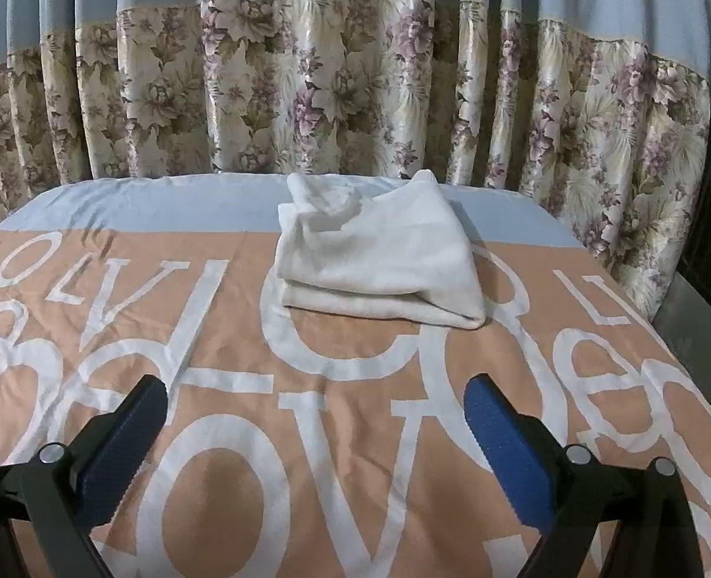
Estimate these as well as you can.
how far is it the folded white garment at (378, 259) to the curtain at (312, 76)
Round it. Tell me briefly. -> It's about 21 in.
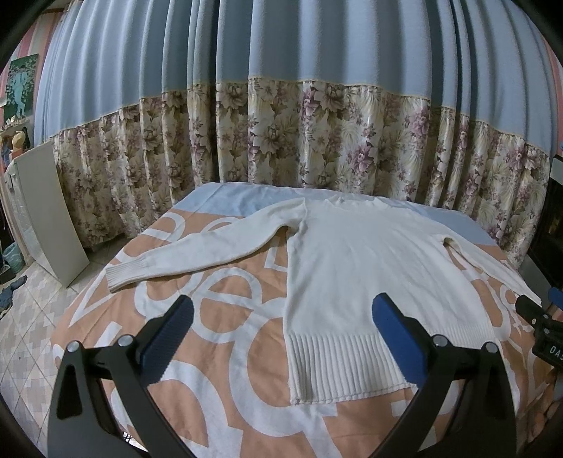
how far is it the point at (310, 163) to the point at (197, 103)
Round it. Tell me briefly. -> It's about 21 in.
